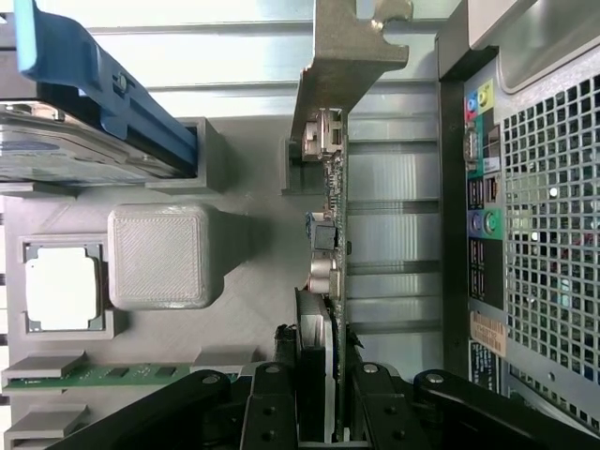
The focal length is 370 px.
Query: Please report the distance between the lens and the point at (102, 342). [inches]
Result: 9.3 inches
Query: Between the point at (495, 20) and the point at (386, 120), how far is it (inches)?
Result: 3.4 inches
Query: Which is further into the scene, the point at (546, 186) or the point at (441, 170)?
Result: the point at (441, 170)
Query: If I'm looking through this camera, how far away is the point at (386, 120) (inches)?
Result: 9.6 inches
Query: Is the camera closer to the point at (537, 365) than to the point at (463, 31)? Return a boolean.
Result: true
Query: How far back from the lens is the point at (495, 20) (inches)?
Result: 6.5 inches
